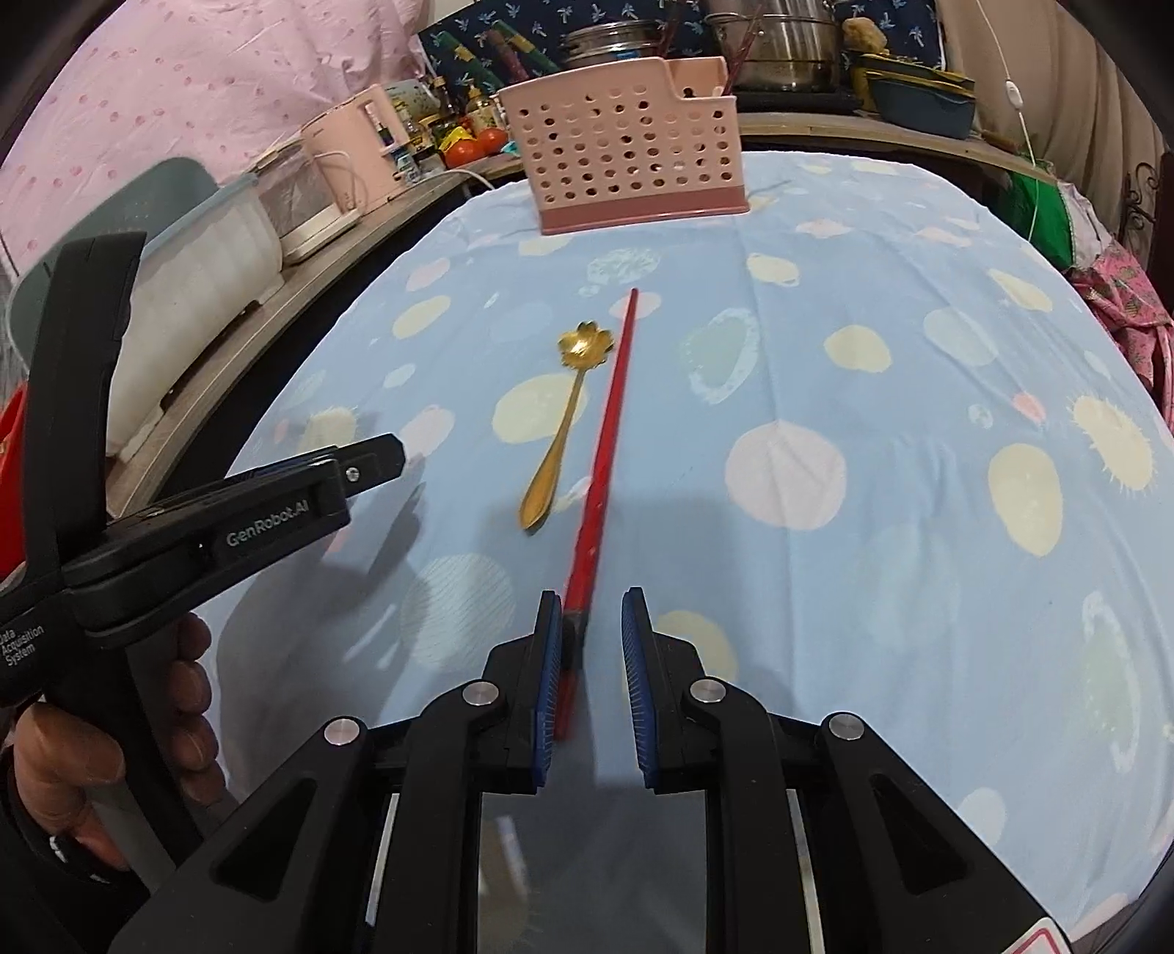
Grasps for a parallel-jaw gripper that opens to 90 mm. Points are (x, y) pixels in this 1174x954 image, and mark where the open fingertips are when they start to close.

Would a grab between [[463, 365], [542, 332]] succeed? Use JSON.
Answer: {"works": false, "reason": "misses"}

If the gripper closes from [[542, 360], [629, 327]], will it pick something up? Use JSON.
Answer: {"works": true}

